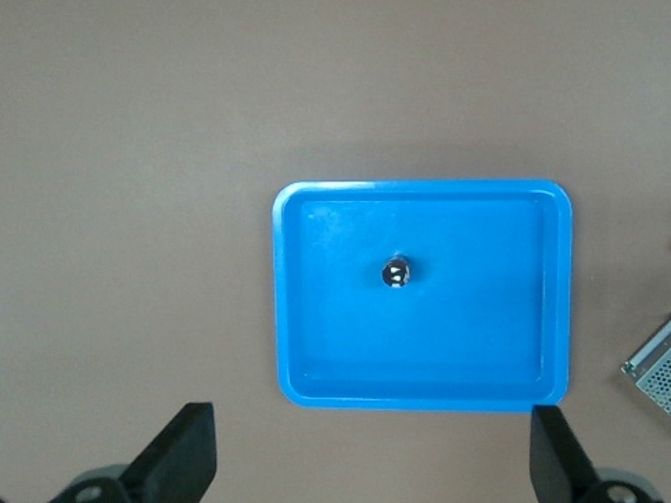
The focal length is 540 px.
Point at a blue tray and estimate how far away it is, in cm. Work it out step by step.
Position in the image: (465, 336)
Edges: (276, 295), (569, 295)
Size in pixels = 569 − 276 = 293 px
Real size ≈ 33.3 cm
Distance = focal length × real size ÷ size in pixels = 540 × 33.3 ÷ 293 = 61.4 cm
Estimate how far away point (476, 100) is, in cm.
61.5
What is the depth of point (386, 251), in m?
0.633
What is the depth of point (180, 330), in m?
0.659
